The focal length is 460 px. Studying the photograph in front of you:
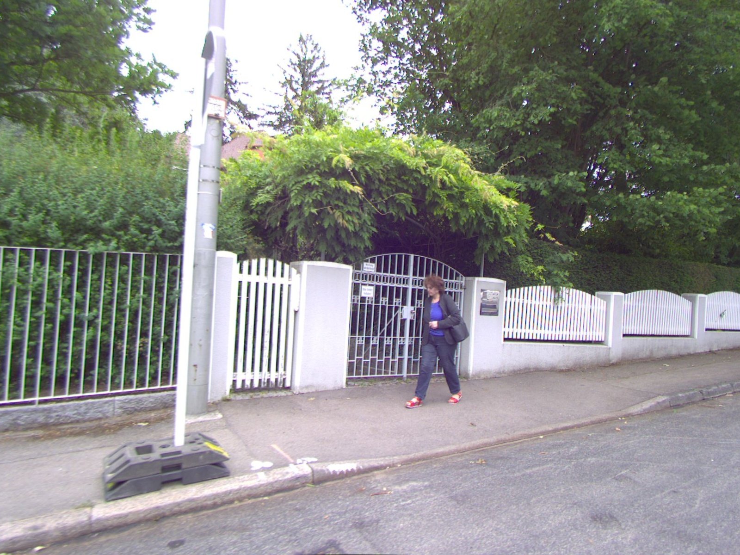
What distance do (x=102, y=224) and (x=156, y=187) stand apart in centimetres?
67

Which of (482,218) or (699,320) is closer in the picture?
(482,218)

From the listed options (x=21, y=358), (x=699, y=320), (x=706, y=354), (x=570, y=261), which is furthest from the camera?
(x=699, y=320)

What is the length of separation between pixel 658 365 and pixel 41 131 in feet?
33.8

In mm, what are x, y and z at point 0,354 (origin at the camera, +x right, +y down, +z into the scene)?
(-3759, 756, 4501)

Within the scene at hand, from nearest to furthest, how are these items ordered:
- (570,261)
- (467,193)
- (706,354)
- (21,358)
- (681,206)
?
(21,358) → (467,193) → (681,206) → (570,261) → (706,354)

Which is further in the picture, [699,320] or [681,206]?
[699,320]

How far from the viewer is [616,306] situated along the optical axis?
9.31 metres

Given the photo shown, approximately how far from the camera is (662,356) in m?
9.70

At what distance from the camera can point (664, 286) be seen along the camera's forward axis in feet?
36.7

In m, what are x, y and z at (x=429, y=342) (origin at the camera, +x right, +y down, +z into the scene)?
(0.74, 0.79, 5.74)

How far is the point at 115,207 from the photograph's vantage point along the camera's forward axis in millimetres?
4748

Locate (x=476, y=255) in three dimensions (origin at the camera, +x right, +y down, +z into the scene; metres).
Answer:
(1.69, -0.33, 7.33)

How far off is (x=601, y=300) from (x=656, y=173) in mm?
2501

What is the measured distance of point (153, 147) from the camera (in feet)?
16.4

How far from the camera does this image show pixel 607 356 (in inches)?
360

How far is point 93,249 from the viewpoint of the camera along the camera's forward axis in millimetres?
4471

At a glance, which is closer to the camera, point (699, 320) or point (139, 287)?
point (139, 287)

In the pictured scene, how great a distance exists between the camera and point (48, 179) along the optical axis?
4482mm

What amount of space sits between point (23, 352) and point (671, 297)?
1223 cm

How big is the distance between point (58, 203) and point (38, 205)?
19 centimetres

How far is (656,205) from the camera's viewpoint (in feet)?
26.4

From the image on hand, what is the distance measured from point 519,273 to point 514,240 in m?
1.39
